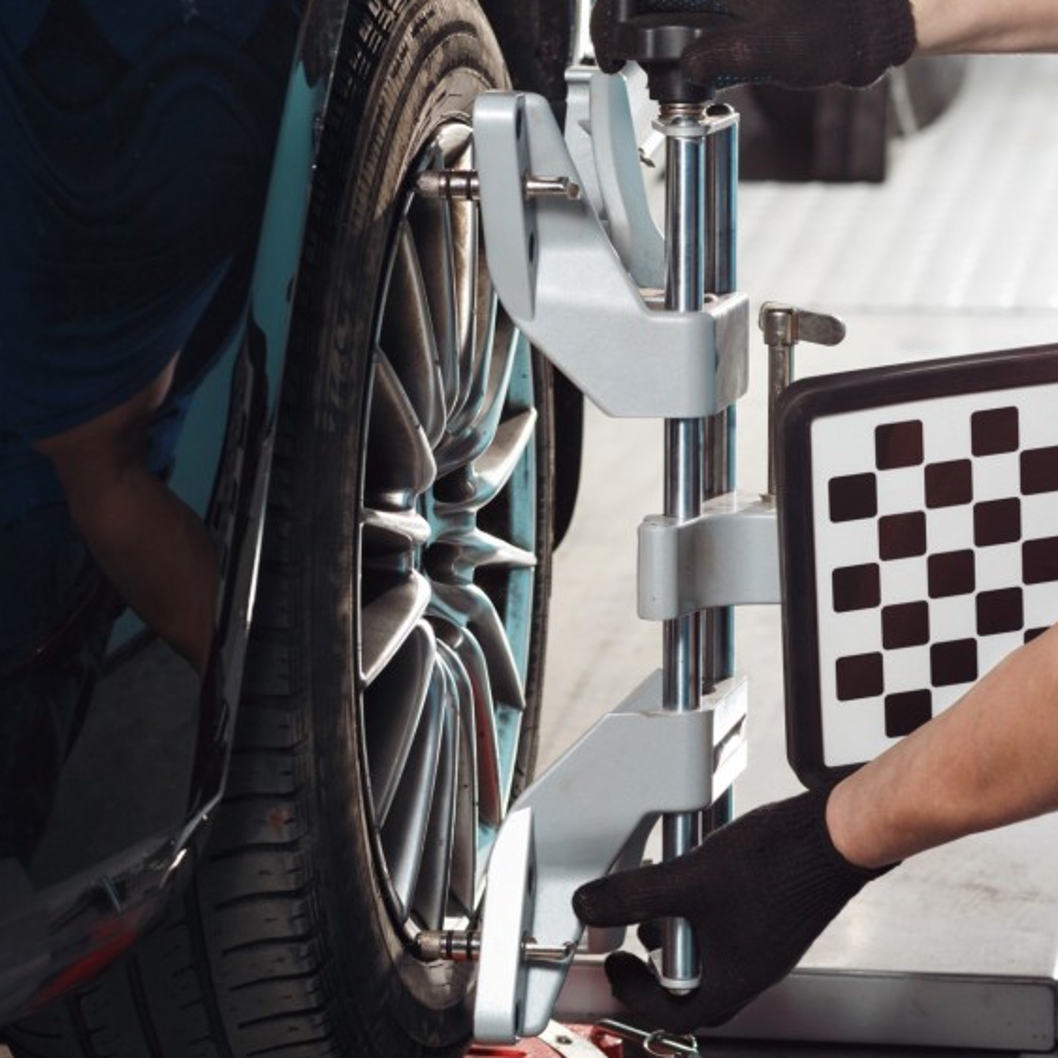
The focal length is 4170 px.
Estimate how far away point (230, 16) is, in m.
2.01
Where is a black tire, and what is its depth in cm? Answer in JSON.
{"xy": [356, 641], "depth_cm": 224.4}
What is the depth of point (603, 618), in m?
3.24
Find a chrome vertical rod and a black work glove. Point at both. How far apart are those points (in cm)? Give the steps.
Chrome vertical rod: at (684, 465), depth ≈ 230.7 cm
Black work glove: at (776, 14), depth ≈ 229.6 cm
Offset across the image ≈ 25.4 cm
Depth offset = 230.7 − 229.6 = 1.1 cm
Straight-line distance = √(offset across the image² + depth offset²) = √(25.4² + 1.1²) = 25.4 cm
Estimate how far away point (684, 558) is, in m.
2.31
